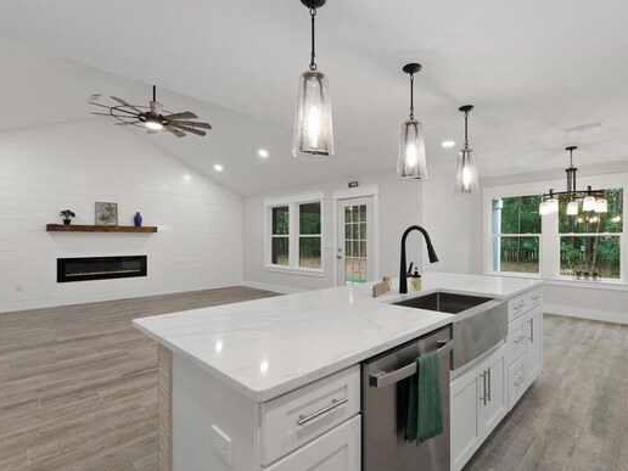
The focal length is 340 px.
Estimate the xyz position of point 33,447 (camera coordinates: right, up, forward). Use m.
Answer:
(-1.69, -1.28, 2.17)

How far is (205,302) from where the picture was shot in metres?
6.66

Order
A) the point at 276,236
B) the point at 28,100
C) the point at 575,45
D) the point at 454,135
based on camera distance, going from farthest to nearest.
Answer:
the point at 276,236 > the point at 28,100 > the point at 454,135 > the point at 575,45

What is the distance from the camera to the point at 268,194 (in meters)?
8.14

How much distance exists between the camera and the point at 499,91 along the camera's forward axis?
253cm

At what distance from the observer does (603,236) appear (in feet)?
15.9

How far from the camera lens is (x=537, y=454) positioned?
190cm

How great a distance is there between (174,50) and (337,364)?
2104 millimetres

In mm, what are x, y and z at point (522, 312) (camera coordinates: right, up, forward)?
(1536, -564, 2370)

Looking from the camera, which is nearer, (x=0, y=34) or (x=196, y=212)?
(x=0, y=34)

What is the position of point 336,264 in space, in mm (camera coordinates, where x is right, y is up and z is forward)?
(455, -568, 6521)

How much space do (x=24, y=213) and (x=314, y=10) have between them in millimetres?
6906

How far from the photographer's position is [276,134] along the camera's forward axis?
207 inches

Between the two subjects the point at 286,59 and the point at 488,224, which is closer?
the point at 286,59

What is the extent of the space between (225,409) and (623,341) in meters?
4.91

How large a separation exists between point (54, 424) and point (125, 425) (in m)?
0.49

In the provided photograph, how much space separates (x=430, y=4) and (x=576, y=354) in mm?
3736

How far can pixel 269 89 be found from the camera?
266cm

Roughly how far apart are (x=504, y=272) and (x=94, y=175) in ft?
26.4

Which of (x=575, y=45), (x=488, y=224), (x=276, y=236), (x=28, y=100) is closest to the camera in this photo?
(x=575, y=45)

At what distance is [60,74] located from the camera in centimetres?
415

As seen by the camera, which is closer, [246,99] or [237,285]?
[246,99]

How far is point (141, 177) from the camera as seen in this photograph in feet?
24.9
